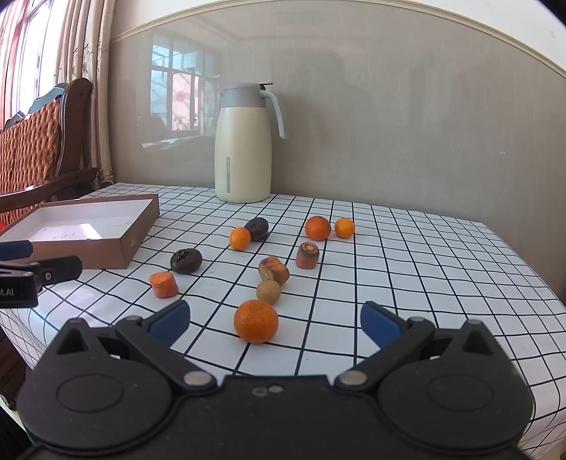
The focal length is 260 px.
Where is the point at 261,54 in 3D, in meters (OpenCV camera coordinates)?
(-0.038, -0.482, 0.558)

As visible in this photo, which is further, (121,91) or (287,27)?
(121,91)

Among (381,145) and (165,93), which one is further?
(165,93)

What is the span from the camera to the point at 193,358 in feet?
0.664

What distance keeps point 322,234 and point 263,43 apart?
0.528 metres

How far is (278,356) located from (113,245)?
0.837 ft

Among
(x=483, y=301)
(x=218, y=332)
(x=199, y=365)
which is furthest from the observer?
(x=483, y=301)

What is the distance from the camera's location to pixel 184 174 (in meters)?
0.748

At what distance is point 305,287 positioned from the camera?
0.309 meters

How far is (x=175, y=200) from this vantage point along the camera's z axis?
0.604 metres

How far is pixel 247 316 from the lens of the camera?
21.5 cm

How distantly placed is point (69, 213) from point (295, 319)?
1.791 feet

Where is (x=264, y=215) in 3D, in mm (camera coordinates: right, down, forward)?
(-24, -51, 523)

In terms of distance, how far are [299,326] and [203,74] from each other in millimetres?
699

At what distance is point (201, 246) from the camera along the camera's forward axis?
1.300 ft

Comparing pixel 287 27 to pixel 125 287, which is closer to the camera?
pixel 125 287

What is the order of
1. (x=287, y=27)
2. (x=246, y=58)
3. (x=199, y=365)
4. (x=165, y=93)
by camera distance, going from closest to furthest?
(x=199, y=365) → (x=287, y=27) → (x=246, y=58) → (x=165, y=93)

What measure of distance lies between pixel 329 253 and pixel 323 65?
0.475 meters

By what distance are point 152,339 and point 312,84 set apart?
65.6 centimetres

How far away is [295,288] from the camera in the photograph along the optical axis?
12.06 inches

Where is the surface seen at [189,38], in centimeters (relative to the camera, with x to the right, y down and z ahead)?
(-25.5, -59.3, 57.2)

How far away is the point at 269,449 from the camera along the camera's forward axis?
0.120ft

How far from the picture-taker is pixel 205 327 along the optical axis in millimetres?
240
